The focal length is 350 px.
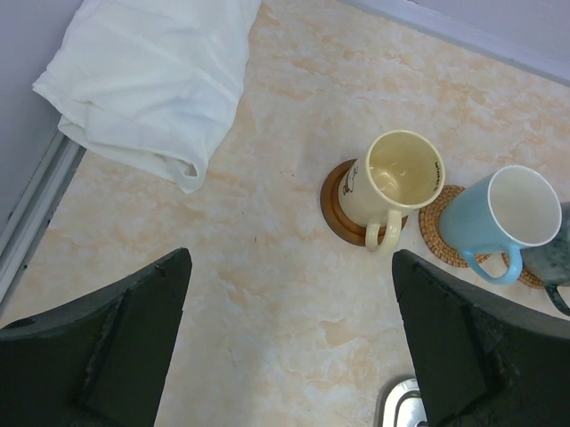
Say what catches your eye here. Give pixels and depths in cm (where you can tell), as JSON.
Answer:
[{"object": "white cloth", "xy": [151, 79], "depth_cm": 39.8}, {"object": "cream cup", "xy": [401, 178], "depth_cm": 40.1}, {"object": "blue cup", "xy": [503, 218]}]

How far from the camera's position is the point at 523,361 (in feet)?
0.215

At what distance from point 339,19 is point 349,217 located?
1.008 feet

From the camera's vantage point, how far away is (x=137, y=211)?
37.6cm

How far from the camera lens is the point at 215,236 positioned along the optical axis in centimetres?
38.4

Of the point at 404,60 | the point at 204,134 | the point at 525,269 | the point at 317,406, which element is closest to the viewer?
the point at 317,406

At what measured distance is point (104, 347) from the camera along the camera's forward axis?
82 mm

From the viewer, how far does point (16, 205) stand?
0.364 metres

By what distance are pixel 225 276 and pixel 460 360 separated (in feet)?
1.004

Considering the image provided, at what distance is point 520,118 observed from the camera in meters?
0.510

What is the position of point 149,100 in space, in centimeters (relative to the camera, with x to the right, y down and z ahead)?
(-15.9, -12.8, 39.2)

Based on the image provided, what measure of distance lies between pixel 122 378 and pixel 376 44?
53.3cm

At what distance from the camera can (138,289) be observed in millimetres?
100

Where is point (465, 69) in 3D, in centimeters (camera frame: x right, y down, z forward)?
(26.5, -21.7, 51.9)

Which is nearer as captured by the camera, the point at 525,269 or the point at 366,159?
the point at 366,159

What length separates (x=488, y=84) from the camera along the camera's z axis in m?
0.518

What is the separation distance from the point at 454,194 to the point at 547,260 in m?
0.124

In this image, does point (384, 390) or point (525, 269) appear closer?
point (384, 390)
